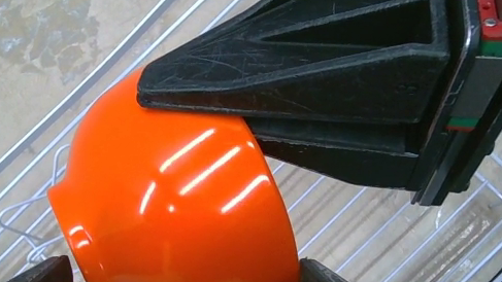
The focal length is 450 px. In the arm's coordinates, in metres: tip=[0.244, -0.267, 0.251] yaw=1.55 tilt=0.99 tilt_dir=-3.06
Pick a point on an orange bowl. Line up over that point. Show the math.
Orange bowl: at (167, 201)
Going straight down, the gripper lands at: (182, 265)
Offset right in the picture ~ 0.001 m
Offset up in the picture ~ 0.018 m
Picture right, in the arm's axes = (cos(yaw), sin(yaw)) = (cos(1.55), sin(1.55)) = (0.021, 1.000)
Picture up, in the arm's axes = (-sin(yaw), cos(yaw)) = (-1.000, 0.021)
Move = offset right * picture right + offset up * picture up = 0.001 * (0.021, 1.000) + 0.018 * (-1.000, 0.021) = (-0.018, 0.001) m
Target = tip + move = (0.244, -0.267) + (-0.018, 0.001) = (0.226, -0.266) m
Length of the move = sqrt((-0.018)**2 + 0.001**2) = 0.018 m
Already lined up (within 0.02 m)? 0.018 < 0.02, so yes
